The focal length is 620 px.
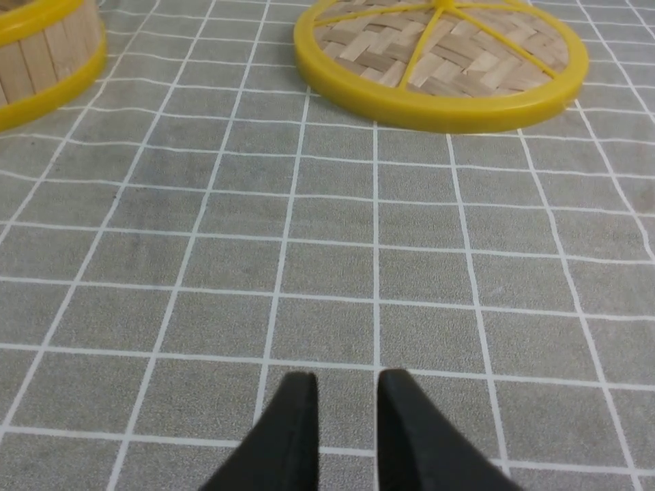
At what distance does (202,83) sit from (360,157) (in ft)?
0.473

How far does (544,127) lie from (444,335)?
0.209 m

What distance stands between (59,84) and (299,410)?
390 millimetres

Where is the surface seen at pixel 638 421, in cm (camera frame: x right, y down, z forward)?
(12.7, 7.2, 25.5)

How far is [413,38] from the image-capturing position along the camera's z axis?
456 mm

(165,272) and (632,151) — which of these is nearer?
(165,272)

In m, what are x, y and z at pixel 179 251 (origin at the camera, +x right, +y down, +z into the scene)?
(-0.077, 0.003, 0.320)

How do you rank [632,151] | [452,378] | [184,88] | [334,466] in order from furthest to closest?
[184,88] > [632,151] > [452,378] > [334,466]

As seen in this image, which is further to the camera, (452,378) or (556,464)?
(452,378)

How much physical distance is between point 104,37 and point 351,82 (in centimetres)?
19.7

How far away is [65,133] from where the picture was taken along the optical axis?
0.398m

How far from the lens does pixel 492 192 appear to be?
370 mm

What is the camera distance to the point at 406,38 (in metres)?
0.457

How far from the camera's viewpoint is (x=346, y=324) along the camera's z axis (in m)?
0.288

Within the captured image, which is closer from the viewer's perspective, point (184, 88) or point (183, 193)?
point (183, 193)

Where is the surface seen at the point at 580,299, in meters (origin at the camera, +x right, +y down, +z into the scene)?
(0.124, 0.027, 0.306)

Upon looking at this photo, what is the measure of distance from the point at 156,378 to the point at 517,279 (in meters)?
0.181

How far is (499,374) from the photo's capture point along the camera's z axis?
270mm

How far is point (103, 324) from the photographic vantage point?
282 mm

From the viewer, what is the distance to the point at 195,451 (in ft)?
0.776

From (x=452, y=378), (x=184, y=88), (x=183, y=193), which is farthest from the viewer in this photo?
(x=184, y=88)

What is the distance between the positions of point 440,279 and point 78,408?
178 millimetres

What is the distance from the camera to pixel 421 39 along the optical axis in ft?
1.480
